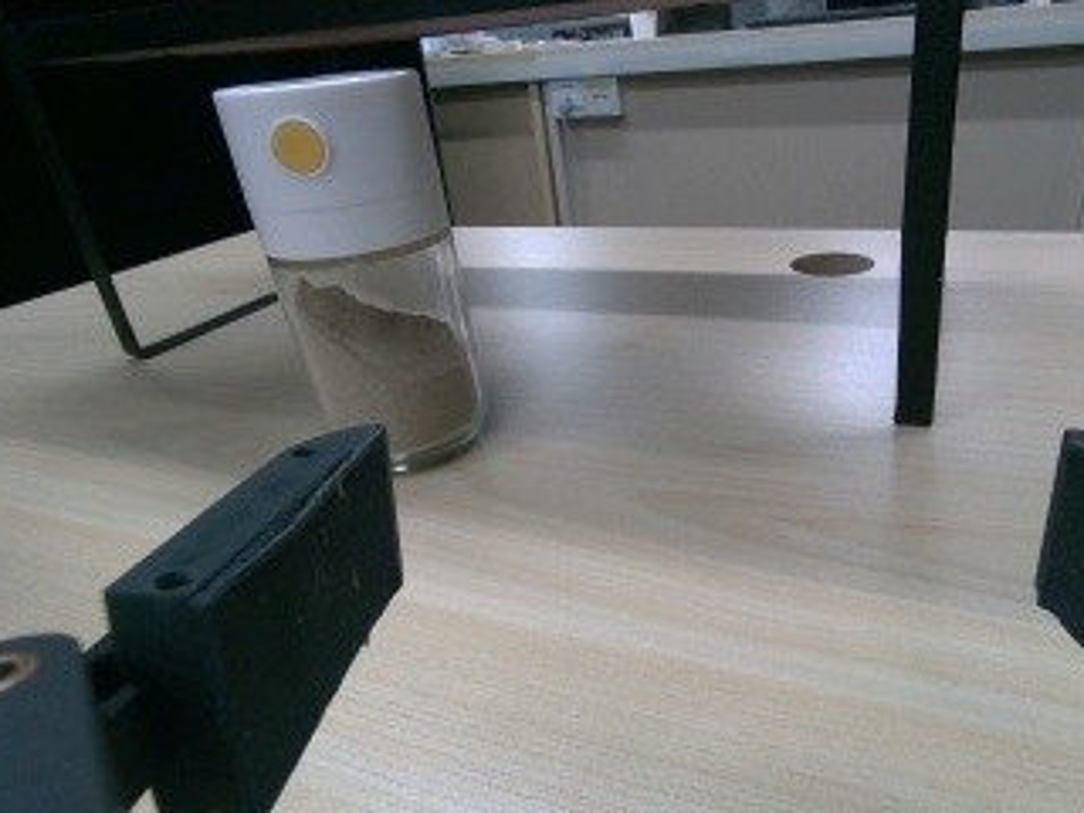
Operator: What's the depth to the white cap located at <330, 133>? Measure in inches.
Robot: I'd estimate 10.7 in.
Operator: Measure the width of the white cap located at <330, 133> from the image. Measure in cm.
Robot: Around 7.5 cm, I'd say.
